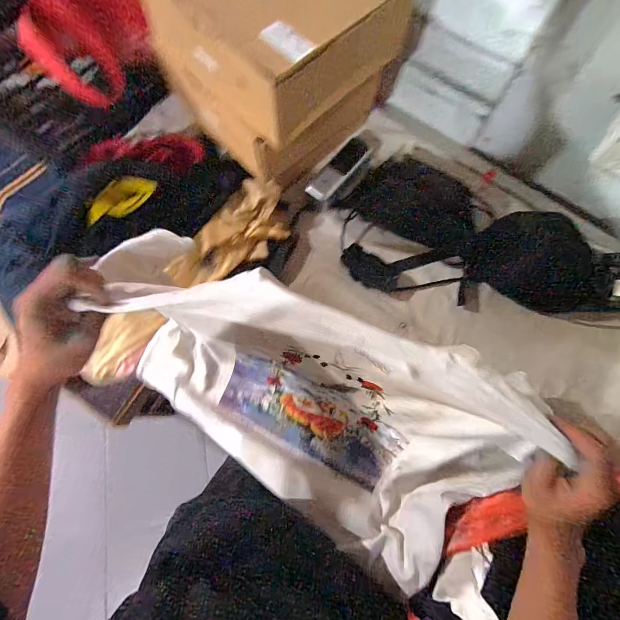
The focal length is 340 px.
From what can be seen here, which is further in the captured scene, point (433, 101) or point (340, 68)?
point (433, 101)

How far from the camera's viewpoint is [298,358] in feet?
1.552

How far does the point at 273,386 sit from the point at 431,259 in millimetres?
364

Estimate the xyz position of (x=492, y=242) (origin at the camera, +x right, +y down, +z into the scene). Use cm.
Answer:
(32.7, -12.1, 60.7)

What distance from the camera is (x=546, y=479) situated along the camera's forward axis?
34.5cm

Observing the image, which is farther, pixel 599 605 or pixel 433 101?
pixel 433 101

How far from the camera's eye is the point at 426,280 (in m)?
0.617

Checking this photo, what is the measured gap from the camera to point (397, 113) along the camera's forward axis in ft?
2.387

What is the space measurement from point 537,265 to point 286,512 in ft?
1.938

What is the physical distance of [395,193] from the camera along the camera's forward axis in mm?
633

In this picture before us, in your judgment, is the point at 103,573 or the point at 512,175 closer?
the point at 512,175

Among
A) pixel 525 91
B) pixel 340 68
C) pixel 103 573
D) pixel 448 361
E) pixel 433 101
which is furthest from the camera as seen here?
pixel 103 573

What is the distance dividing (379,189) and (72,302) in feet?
1.712

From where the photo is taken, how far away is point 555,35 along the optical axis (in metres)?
0.510

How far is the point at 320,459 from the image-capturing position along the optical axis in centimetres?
53.3

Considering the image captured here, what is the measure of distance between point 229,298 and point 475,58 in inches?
23.73

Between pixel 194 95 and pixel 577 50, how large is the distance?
1.920ft

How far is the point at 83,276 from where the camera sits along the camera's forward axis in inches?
13.33

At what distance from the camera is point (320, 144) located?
1.977 feet

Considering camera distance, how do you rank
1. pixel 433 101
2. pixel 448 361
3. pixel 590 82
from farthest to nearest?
pixel 433 101 > pixel 590 82 > pixel 448 361

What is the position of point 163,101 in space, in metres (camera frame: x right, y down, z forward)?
(-0.304, -0.431, 0.698)

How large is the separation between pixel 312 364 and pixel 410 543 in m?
0.284

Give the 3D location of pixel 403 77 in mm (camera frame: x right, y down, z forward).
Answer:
(178, -444, 645)
